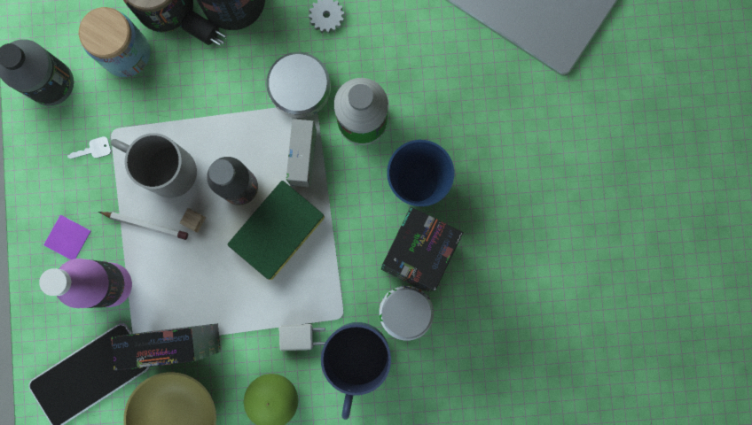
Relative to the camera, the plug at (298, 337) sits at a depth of 1.28 metres.
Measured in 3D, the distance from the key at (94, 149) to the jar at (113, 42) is 0.17 metres.
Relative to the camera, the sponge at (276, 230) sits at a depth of 1.28 metres.
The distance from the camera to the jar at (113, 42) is 1.22 metres.
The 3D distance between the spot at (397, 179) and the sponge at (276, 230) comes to 0.18 metres.
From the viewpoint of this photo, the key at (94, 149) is 1.32 metres away.
